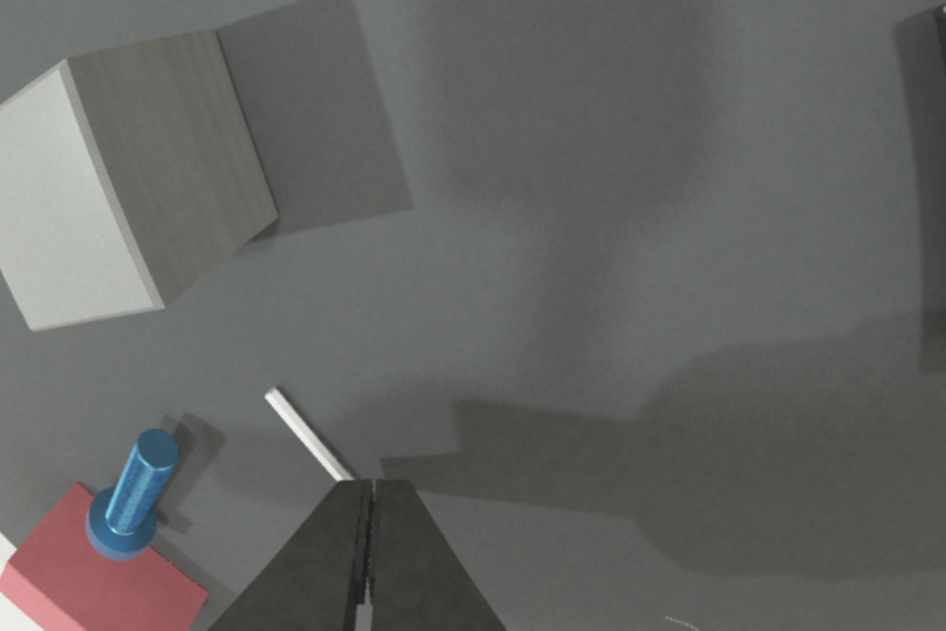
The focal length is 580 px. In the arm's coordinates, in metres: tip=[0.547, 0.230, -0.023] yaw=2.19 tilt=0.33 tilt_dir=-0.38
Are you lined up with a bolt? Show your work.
Bolt: at (133, 498)
Spot straight below the gripper: (384, 472)
Gap right in the picture ≈ -0.067 m
Gap up in the picture ≈ -0.016 m
Picture right, in the arm's axes = (cos(yaw), sin(yaw)) = (cos(2.19), sin(2.19)) = (-0.580, 0.814)
Picture up, in the arm's axes = (-sin(yaw), cos(yaw)) = (-0.814, -0.580)
Move = gap right × picture right + gap up × picture up = -0.067 × (-0.580, 0.814) + (-0.016) × (-0.814, -0.580) = (0.052, -0.045) m
Target = tip + move = (0.547, 0.230) + (0.052, -0.045) = (0.599, 0.185) m
Distance to move = √(0.052² + (-0.045)²) = 0.069 m
Lined up (within 0.02 m)? 0.069 ≥ 0.02, so no
